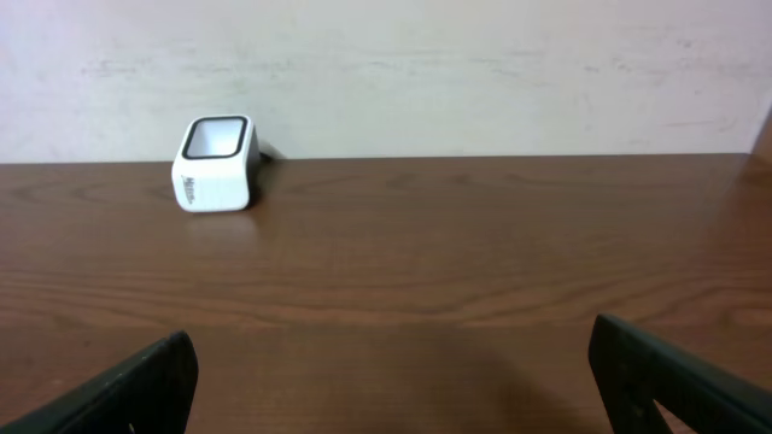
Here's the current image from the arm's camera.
Is the white barcode scanner right of the gripper or left of it?
Left.

How far is it, along the gripper's heading, from the fingertips to the white barcode scanner? No need to be exact.
Roughly 37 cm.

